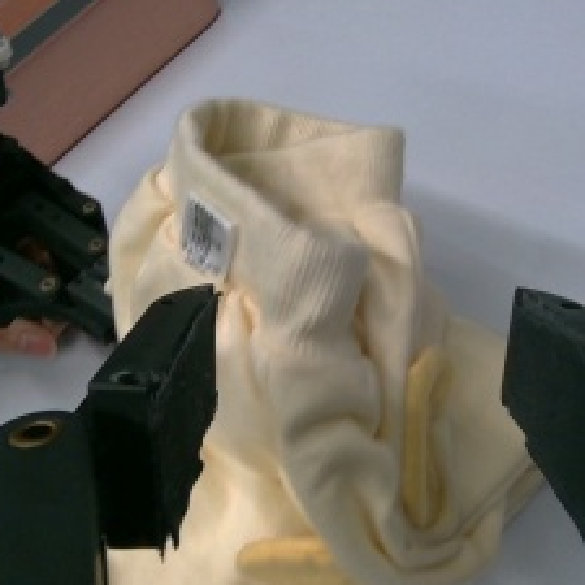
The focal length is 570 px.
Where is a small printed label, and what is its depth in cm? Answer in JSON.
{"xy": [204, 227], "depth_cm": 14.8}
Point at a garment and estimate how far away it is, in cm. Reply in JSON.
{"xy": [370, 477], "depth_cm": 13.1}
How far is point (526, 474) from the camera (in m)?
0.167
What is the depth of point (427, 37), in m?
0.344
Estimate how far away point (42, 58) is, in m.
0.414
